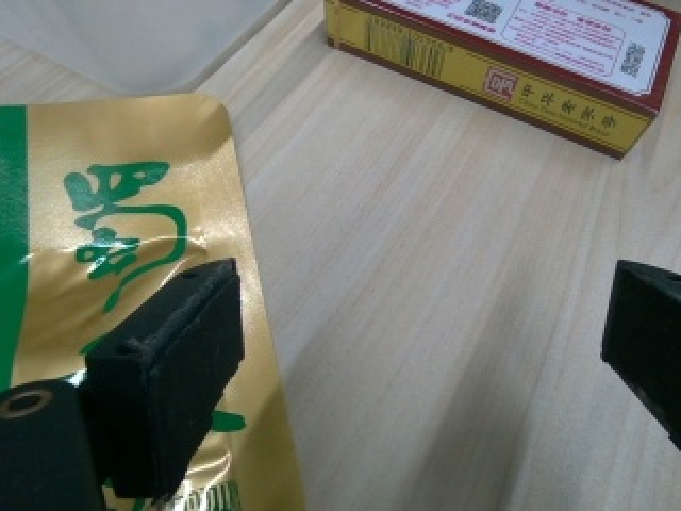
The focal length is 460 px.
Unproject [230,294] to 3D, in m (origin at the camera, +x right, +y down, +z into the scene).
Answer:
(-0.020, 0.007, 0.088)

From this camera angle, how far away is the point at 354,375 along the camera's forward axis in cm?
12.1

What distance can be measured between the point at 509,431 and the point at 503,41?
12.1cm

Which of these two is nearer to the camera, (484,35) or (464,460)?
(464,460)

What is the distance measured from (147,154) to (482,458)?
0.130 metres

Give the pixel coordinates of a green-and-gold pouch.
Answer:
(47, 265)

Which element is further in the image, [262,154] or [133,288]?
[262,154]

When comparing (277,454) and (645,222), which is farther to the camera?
(645,222)

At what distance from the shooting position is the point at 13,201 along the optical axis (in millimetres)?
137

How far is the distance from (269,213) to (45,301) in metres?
0.063

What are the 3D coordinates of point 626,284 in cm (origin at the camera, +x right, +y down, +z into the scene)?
(5.4, 0.5, 8.3)

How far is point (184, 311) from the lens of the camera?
7.4cm

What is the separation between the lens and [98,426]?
0.064 metres

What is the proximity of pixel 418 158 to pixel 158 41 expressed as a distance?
0.110 metres

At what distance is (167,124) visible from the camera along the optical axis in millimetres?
153

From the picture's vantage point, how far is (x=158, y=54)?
177 mm

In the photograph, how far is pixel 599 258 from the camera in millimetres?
136

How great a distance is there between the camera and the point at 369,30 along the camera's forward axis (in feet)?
0.543
